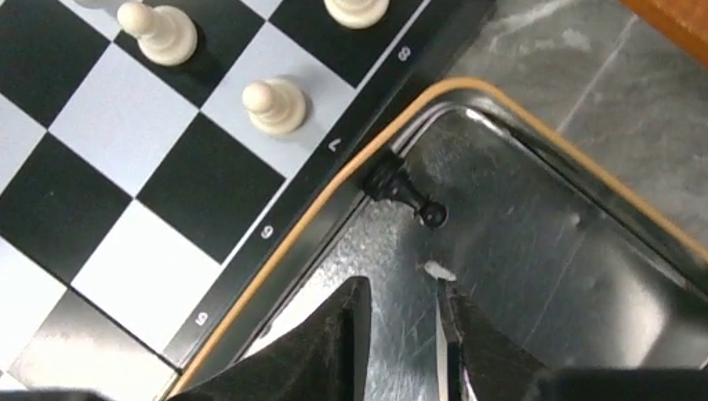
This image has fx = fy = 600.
- Which is closer to where the photo was taken from, point (x=576, y=398) or point (x=158, y=349)?
(A) point (x=576, y=398)
(B) point (x=158, y=349)
- A
- Estimate the camera's range to point (x=300, y=97).
(A) 63.3 cm
(B) 123.2 cm
(C) 16.7 cm
(D) 32.6 cm
- C
- farther from camera: point (x=507, y=102) than point (x=91, y=346)?
(A) Yes
(B) No
- B
- How far apart, point to point, are point (x=158, y=349) and point (x=300, y=97)?
(A) 4.6 cm
(B) 8.4 cm
(C) 15.2 cm
- B
- How far would I have to move to get from point (x=507, y=102) to point (x=91, y=346) in a straight line?
(A) 8.1 cm
(B) 13.7 cm
- B
- Distance from point (x=618, y=32) to point (x=203, y=119)?
(A) 12.5 cm
(B) 17.8 cm
- A
- Point (x=618, y=32) is how far from the camera?
(A) 17.5 cm
(B) 26.7 cm
- A
